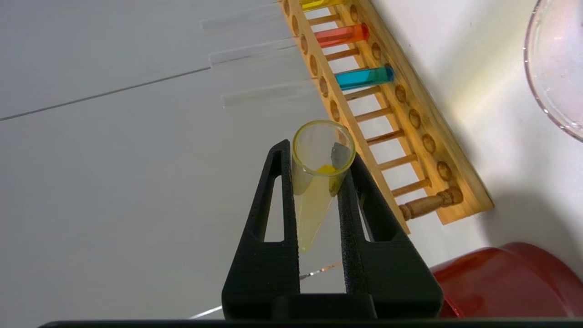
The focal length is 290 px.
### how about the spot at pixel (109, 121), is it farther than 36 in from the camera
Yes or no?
no

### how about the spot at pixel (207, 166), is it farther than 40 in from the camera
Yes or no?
no

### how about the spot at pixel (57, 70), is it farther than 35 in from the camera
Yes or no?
no

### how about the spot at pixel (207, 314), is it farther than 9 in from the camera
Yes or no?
yes

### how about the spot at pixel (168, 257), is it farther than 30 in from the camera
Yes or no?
no

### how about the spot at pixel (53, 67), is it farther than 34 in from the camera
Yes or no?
no

